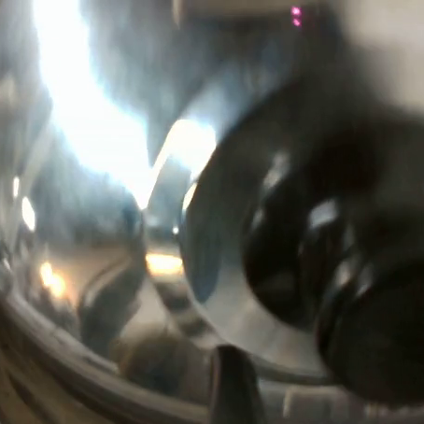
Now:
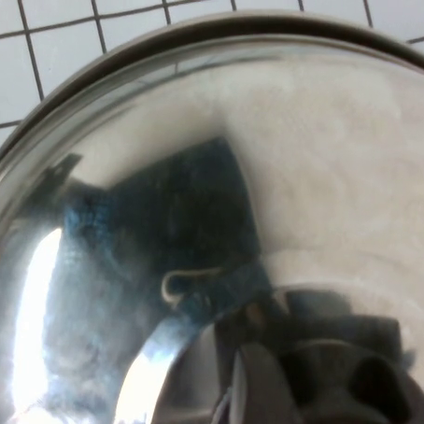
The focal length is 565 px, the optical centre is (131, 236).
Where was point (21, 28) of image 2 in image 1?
out of view
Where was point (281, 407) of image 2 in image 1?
on the gripper
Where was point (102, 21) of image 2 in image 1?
out of view
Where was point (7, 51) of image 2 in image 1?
out of view
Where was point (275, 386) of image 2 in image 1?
on the gripper
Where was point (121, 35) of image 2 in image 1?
out of view
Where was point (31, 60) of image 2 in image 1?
out of view
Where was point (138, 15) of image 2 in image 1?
out of view
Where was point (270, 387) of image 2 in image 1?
on the gripper
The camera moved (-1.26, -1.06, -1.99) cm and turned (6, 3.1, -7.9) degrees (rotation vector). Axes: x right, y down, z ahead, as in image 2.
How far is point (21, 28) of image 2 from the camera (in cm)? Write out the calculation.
Same point in image 1: out of view, so can't triangulate
Depth by eye: about 33.8 cm
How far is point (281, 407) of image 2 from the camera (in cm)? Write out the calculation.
Same point in image 1: it moves with the camera, so can't triangulate
Depth by eye: about 8.9 cm
